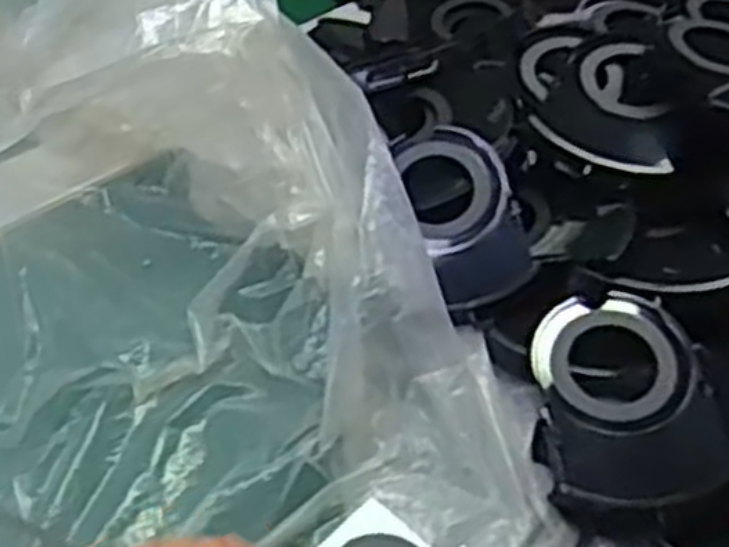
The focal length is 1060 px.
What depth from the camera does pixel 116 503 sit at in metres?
0.385

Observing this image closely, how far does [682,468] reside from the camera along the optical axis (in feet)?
1.267

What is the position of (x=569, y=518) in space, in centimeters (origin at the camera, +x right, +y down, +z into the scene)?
(6.7, 8.2, 39.4)

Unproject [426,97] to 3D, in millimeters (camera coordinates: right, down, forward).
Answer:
(26, -77, 471)

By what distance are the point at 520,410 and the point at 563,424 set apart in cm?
2.0

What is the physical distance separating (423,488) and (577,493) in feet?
0.170

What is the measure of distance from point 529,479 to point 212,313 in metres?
0.132

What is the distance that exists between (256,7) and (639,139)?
163 millimetres

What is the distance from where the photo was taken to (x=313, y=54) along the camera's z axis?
0.467 meters

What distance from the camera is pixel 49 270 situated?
0.435m

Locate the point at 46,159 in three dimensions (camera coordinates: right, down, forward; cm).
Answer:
(-14.9, -5.3, 48.2)

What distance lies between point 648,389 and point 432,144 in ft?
0.397

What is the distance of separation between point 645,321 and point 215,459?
6.42 inches

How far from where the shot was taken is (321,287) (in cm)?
40.9

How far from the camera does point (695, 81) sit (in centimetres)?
44.3

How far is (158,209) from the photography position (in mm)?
474

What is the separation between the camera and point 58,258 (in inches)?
17.38

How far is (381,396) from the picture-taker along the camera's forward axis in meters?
0.406
